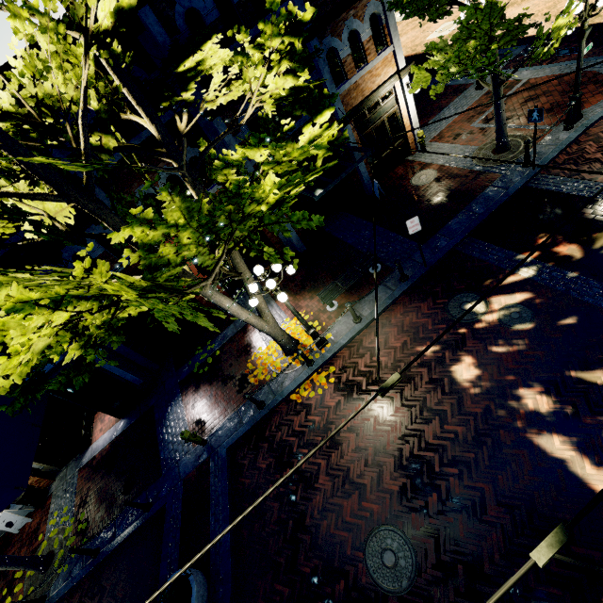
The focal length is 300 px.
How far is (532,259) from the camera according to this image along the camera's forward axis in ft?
26.6

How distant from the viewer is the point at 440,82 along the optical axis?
8938 millimetres

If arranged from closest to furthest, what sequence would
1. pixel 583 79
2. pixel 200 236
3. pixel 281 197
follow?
pixel 281 197 → pixel 200 236 → pixel 583 79

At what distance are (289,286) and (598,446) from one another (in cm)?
953

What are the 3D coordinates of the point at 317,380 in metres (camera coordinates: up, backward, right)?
(-2.37, -9.09, 0.47)

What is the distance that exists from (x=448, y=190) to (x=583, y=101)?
5.51m

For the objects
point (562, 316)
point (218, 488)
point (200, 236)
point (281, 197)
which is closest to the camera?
point (281, 197)

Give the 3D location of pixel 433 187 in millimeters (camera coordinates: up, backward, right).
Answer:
(4441, -11695, 5135)

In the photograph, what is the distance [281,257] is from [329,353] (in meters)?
5.36

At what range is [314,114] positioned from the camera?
6770 mm

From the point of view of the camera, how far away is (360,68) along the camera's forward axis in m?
10.9

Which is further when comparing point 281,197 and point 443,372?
point 443,372

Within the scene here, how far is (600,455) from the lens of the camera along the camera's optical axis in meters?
5.33

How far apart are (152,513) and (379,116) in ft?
52.7

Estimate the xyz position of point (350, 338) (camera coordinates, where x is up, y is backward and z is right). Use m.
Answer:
(-1.14, -9.27, 1.52)

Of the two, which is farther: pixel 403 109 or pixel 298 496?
pixel 403 109

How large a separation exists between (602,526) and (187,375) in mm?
11814

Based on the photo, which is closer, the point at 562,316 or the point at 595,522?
the point at 595,522

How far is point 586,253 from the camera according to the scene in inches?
296

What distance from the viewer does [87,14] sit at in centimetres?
413

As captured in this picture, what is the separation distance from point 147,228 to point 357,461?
263 inches

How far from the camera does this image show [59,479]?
39.0 ft

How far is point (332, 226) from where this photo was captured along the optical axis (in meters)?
13.4
